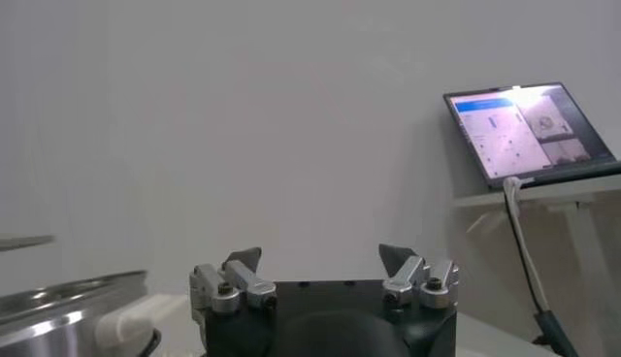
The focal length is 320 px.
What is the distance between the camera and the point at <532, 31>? roughly 81.2 centimetres
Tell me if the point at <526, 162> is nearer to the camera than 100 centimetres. yes
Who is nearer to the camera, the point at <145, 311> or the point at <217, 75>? the point at <145, 311>
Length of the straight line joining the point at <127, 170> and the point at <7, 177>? roughly 21.3 centimetres
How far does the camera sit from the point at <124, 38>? roughly 66.2 centimetres
